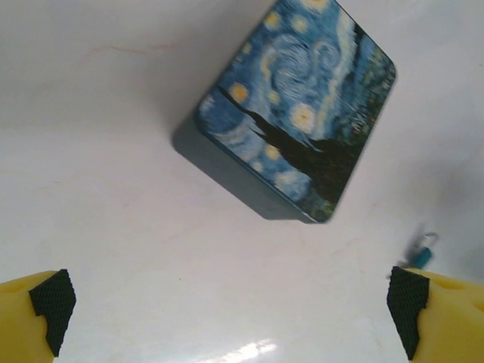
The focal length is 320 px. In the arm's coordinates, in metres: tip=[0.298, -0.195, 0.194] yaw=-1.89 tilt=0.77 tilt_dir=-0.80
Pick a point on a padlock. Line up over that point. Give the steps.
Padlock: pixel (422, 252)
Where the gripper would land: (139, 250)
Gap right in the picture ≈ 0.311 m
Gap up in the picture ≈ -0.012 m
Picture right, in the arm's axes = (cos(yaw), sin(yaw)) = (cos(-1.89), sin(-1.89)) = (-0.314, -0.949)
Picture up, in the arm's axes = (-sin(yaw), cos(yaw)) = (0.949, -0.314)
Move = gap right · picture right + gap up · picture up = 0.311 · (-0.314, -0.949) + (-0.012) · (0.949, -0.314) = (-0.109, -0.291) m
Goal = tip + move = (0.298, -0.195) + (-0.109, -0.291) = (0.189, -0.486) m
Distance to move = √((-0.109)² + (-0.291)²) = 0.311 m
Lined up already (within 0.02 m)? 0.311 ≥ 0.02, so no
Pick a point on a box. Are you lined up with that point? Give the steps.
Box: pixel (297, 140)
Where the gripper would land: (139, 250)
Gap right in the picture ≈ 0.099 m
Gap up in the picture ≈ 0.080 m
Picture right, in the arm's axes = (cos(yaw), sin(yaw)) = (cos(-1.89), sin(-1.89)) = (-0.314, -0.949)
Picture up, in the arm's axes = (-sin(yaw), cos(yaw)) = (0.949, -0.314)
Move = gap right · picture right + gap up · picture up = 0.099 · (-0.314, -0.949) + 0.080 · (0.949, -0.314) = (0.045, -0.119) m
Goal = tip + move = (0.298, -0.195) + (0.045, -0.119) = (0.343, -0.314) m
Distance to move = √(0.045² + (-0.119)²) = 0.127 m
Lined up (within 0.02 m)? 0.127 ≥ 0.02, so no
